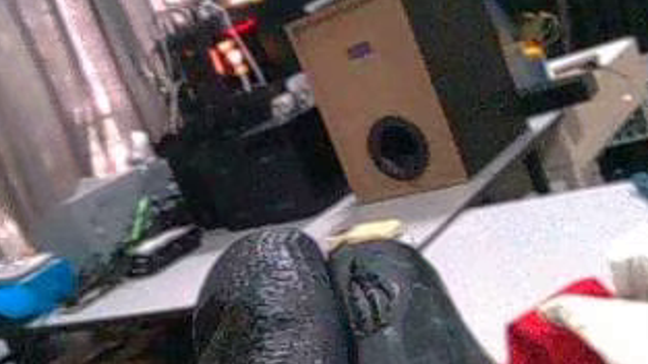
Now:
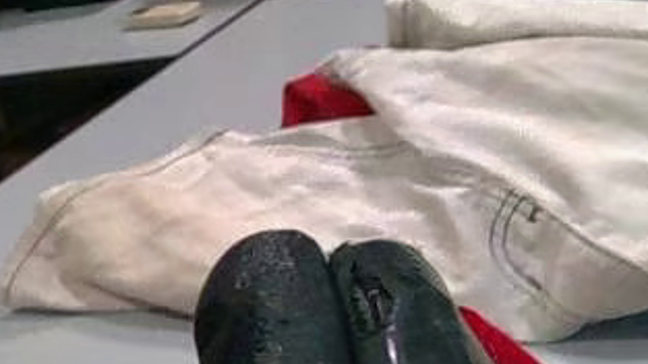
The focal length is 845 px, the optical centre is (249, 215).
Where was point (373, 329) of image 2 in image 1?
on the gripper
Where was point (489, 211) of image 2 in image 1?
out of view
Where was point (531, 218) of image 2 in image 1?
out of view
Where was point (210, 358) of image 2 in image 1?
on the gripper
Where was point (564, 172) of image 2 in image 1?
out of view
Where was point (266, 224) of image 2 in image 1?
out of view
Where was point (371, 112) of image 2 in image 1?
out of view
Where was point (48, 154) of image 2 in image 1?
out of view
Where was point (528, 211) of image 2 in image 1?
out of view
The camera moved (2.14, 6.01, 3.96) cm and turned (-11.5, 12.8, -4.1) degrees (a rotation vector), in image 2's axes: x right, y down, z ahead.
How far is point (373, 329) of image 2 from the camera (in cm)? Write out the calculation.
Match in image 1: it moves with the camera, so can't triangulate
Estimated depth ≈ 7.4 cm
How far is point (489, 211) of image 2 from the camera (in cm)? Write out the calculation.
Match in image 1: out of view, so can't triangulate
Estimated depth ≈ 41.4 cm
